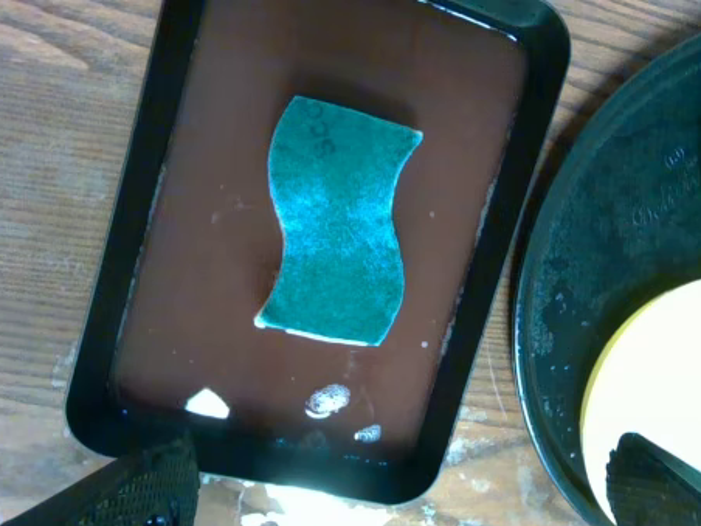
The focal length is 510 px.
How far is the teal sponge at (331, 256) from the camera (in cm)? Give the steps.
Actual size ≈ 11.7 cm
Opposite edges: (322, 339), (349, 110)
Size in the image = √((349 - 322)² + (339 - 110)²) = 231 px
Distance from the camera = focal length × actual size / size in the image = 510 × 11.7 / 231 = 25.8 cm
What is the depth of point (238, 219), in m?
0.264
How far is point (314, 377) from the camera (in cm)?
28.6
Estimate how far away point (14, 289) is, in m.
0.253
